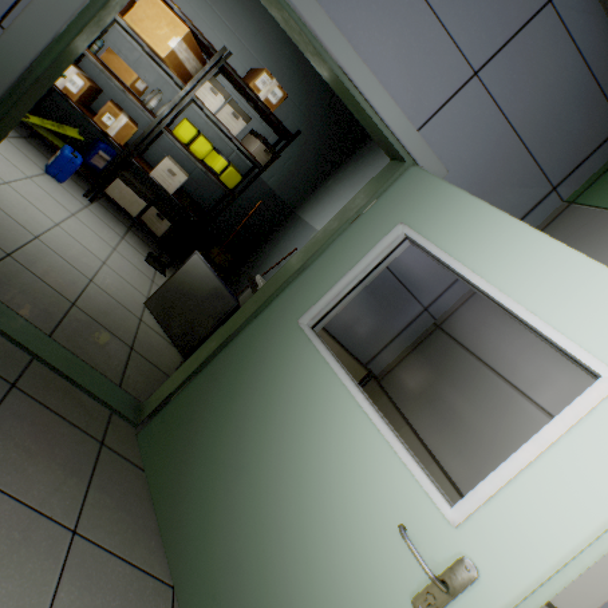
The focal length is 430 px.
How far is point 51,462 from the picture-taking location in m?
1.79

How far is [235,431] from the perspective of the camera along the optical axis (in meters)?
2.00

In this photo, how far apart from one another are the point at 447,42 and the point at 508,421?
69.5 inches

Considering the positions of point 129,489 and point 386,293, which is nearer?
point 129,489

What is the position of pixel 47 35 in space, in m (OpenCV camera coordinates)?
(-1.07, -1.12, 1.61)

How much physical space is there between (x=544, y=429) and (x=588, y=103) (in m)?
1.89

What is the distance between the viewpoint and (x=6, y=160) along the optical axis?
3583mm

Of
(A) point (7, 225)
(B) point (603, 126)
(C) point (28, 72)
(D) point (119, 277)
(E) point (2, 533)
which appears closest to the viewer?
(E) point (2, 533)

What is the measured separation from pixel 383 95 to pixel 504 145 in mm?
746

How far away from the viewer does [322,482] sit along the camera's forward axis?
1704 millimetres

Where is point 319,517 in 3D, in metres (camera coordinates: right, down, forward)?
(0.05, 0.77, 1.66)

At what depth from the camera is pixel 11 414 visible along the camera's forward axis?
1.78 metres

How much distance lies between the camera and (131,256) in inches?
173

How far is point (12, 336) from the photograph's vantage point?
2.06m

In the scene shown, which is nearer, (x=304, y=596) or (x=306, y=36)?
(x=304, y=596)

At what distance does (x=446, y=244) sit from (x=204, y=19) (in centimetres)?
472

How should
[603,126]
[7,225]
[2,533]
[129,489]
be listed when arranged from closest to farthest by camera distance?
[2,533], [129,489], [603,126], [7,225]

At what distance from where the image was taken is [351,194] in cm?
478

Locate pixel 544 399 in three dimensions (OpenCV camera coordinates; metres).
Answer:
(0.97, 0.37, 1.87)

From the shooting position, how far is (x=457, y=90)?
2131mm

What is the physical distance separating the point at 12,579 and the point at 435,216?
204 centimetres

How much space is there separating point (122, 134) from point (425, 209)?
3.87 meters

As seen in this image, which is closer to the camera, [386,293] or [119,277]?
[386,293]
